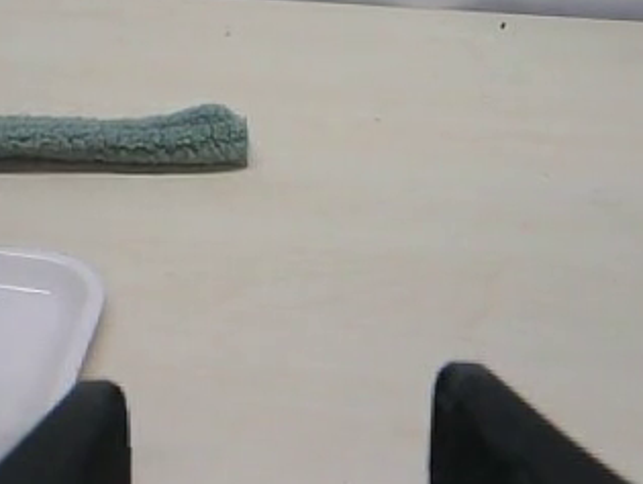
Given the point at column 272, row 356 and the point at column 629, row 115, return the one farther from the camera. point at column 629, row 115
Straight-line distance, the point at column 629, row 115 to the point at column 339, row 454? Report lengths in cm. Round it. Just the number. 34
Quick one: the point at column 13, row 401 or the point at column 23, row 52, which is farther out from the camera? point at column 23, row 52
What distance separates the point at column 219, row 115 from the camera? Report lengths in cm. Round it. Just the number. 54
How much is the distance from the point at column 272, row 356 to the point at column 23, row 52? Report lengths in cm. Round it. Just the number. 30
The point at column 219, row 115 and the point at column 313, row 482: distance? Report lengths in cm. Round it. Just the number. 24
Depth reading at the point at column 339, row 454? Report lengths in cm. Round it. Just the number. 38
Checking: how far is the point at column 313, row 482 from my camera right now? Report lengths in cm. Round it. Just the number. 37
